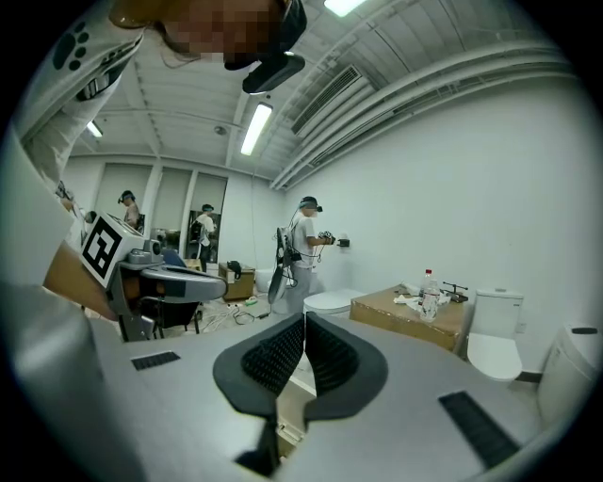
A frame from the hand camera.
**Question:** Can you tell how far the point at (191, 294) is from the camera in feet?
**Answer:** Somewhere near 0.4 feet.

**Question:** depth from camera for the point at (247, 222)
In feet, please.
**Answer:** 11.5 feet.

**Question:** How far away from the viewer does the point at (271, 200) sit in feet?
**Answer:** I'd say 12.5 feet.

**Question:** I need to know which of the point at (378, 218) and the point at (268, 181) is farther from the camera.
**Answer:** It would be the point at (268, 181).

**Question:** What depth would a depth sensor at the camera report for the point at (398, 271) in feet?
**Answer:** The depth is 4.3 feet.

